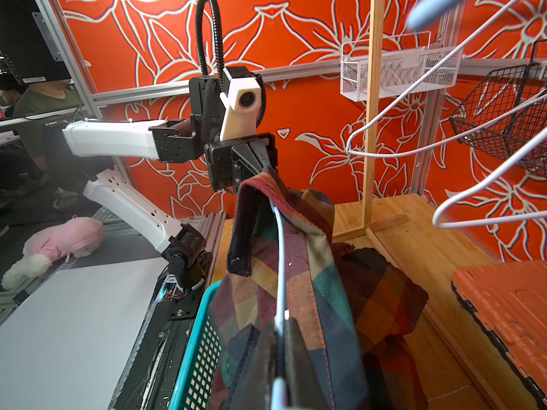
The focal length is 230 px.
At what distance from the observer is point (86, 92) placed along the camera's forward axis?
660mm

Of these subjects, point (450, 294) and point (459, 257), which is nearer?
point (450, 294)

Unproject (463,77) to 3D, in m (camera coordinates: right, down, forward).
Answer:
(0.517, -0.322, 0.601)

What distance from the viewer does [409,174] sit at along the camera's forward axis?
841 mm

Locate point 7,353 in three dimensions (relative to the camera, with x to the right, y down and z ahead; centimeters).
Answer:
(-57.3, 29.9, 52.0)

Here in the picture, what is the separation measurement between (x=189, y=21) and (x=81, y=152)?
42.0cm

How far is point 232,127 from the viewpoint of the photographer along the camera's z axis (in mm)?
298

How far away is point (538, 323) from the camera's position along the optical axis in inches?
14.43

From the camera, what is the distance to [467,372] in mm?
371

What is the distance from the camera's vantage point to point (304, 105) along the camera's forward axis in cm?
70.9

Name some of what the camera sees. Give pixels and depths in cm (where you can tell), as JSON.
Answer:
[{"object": "pink plush toy", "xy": [62, 237], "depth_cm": 72.6}, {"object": "person", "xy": [40, 103]}]

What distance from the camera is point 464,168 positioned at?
0.642 metres

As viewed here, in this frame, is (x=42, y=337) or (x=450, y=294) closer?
(x=450, y=294)

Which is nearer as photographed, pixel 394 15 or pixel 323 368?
pixel 323 368

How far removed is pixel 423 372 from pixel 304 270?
387 millimetres

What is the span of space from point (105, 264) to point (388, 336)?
78.5 centimetres

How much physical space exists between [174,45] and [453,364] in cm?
91.0

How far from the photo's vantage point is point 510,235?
0.533 m
